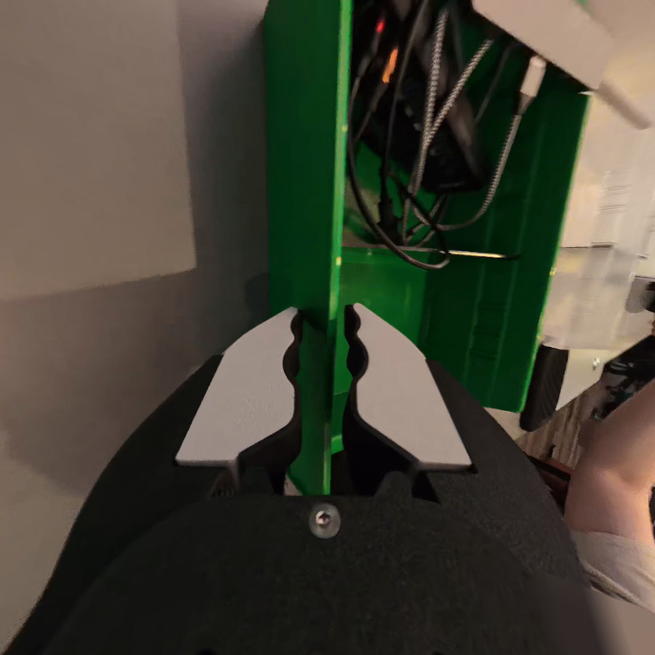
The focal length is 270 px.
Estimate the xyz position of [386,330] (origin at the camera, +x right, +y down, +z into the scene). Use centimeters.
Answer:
(2.3, 0.1, 10.8)

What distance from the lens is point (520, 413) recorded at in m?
0.527

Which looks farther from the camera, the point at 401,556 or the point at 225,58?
the point at 225,58

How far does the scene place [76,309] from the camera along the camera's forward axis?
5.77 inches

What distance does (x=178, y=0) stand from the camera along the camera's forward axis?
14.1cm

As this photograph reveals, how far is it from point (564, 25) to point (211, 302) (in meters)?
0.269

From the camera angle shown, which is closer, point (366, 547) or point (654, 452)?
point (366, 547)

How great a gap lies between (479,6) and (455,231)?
6.04 inches

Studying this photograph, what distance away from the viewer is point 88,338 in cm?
15.2

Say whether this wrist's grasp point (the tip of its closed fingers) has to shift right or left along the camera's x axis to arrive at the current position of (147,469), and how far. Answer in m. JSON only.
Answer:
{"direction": "left", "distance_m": 0.039}

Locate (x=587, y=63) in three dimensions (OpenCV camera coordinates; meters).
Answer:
(0.167, -0.169, 0.176)

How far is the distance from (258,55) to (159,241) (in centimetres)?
12.7

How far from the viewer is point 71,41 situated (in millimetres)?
125

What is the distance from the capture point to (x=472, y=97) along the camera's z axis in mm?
205

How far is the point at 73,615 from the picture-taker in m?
0.039

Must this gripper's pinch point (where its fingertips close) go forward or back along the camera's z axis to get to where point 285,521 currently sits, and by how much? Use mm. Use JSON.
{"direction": "back", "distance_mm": 95}

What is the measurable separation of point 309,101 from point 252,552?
0.159 m

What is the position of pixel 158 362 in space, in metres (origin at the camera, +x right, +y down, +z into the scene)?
(-0.106, 0.022, 0.173)

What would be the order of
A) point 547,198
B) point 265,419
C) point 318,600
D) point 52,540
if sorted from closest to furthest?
point 318,600
point 265,419
point 52,540
point 547,198

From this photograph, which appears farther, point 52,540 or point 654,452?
point 654,452

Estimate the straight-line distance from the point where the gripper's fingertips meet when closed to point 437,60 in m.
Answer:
0.144

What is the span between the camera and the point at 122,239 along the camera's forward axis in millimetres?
150

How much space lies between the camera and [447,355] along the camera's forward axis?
11.21 inches

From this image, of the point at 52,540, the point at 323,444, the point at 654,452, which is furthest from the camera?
the point at 654,452

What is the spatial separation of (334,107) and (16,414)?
8.40 inches

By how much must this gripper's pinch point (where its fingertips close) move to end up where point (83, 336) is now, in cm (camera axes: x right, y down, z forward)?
(-13.3, 1.3, 0.7)

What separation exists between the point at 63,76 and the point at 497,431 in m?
0.224
